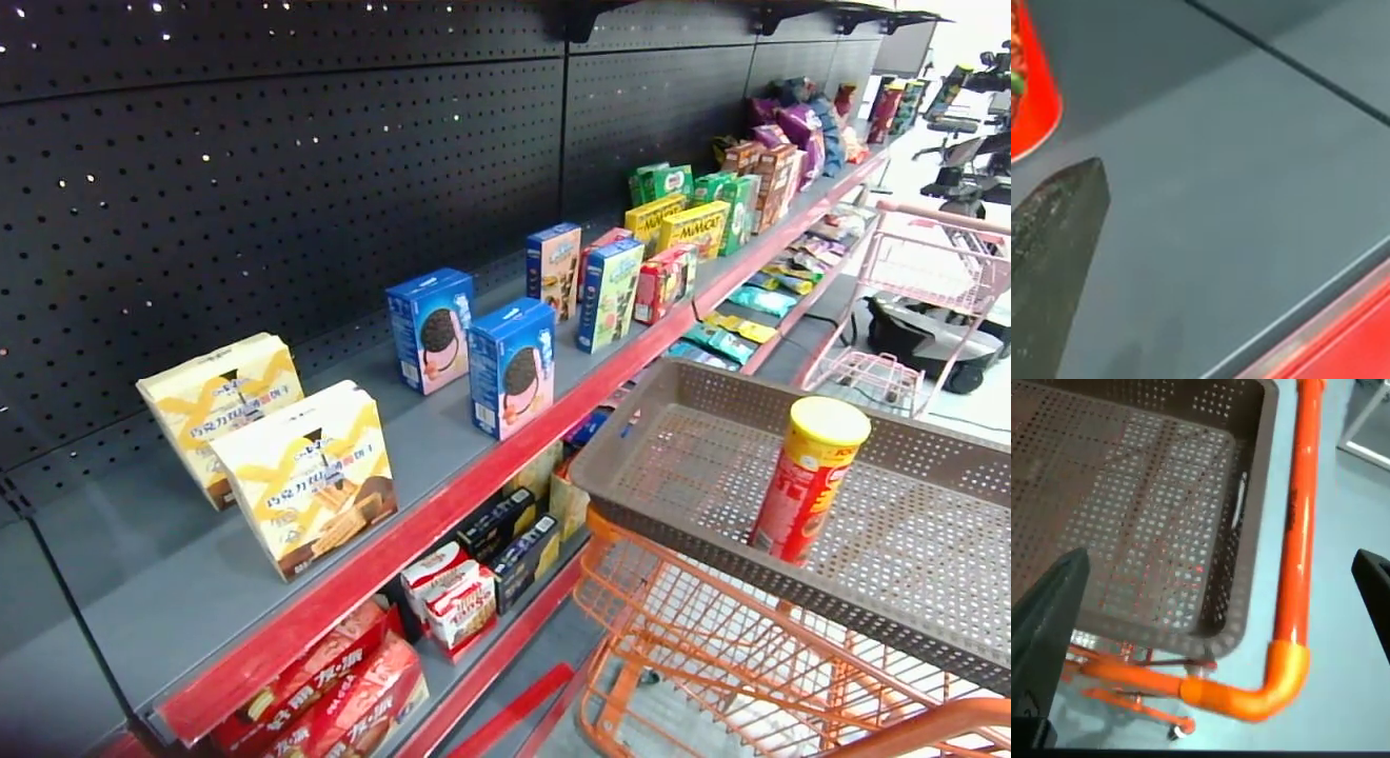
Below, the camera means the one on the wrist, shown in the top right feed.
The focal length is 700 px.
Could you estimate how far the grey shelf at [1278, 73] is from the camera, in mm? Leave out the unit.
307

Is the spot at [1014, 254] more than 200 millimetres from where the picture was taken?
No.

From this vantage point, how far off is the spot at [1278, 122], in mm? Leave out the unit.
283

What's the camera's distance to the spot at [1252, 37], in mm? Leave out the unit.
329

